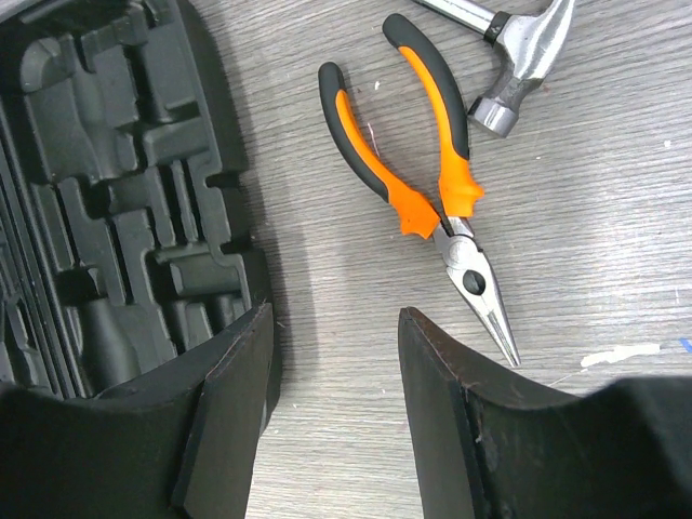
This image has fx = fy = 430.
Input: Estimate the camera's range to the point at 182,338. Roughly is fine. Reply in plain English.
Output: The camera is 24 cm from the point at 182,338.
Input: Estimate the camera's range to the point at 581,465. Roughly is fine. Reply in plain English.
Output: The camera is 4 cm from the point at 581,465.
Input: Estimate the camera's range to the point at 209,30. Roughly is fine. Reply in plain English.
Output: The camera is 22 cm from the point at 209,30.
